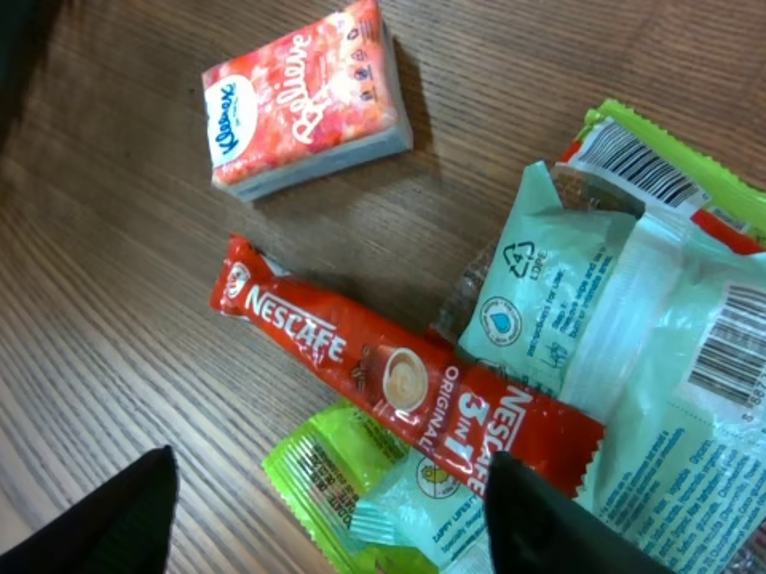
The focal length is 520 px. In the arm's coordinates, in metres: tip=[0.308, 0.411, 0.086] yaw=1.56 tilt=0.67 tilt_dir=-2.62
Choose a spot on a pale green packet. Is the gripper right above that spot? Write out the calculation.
Pale green packet: pixel (706, 373)
Spot straight below the gripper: (405, 434)
Offset right in the image ≈ 0.068 m
Offset up in the image ≈ 0.019 m
Image right, in the arm's axes = (cos(yaw), sin(yaw)) = (cos(1.56), sin(1.56)) = (0.011, 1.000)
Image up, in the arm's axes = (-sin(yaw), cos(yaw)) = (-1.000, 0.011)
Move = offset right × image right + offset up × image up = 0.068 × (0.011, 1.000) + 0.019 × (-1.000, 0.011) = (-0.018, 0.068) m
New position = tip + move = (0.308, 0.411) + (-0.018, 0.068) = (0.290, 0.479) m
Distance to move = √((-0.018)² + 0.068²) = 0.070 m
Lined up (within 0.02 m)? 0.070 ≥ 0.02, so no
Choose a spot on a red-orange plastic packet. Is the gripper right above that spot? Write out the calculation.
Red-orange plastic packet: pixel (468, 415)
Spot straight below the gripper: (405, 434)
Offset right in the image ≈ 0.018 m
Offset up in the image ≈ 0.007 m
Image right, in the arm's axes = (cos(yaw), sin(yaw)) = (cos(1.56), sin(1.56)) = (0.011, 1.000)
Image up, in the arm's axes = (-sin(yaw), cos(yaw)) = (-1.000, 0.011)
Move = offset right × image right + offset up × image up = 0.018 × (0.011, 1.000) + 0.007 × (-1.000, 0.011) = (-0.007, 0.018) m
New position = tip + move = (0.308, 0.411) + (-0.007, 0.018) = (0.301, 0.429) m
Distance to move = √((-0.007)² + 0.018²) = 0.019 m
Lined up (within 0.02 m)? 0.019 < 0.02, so yes
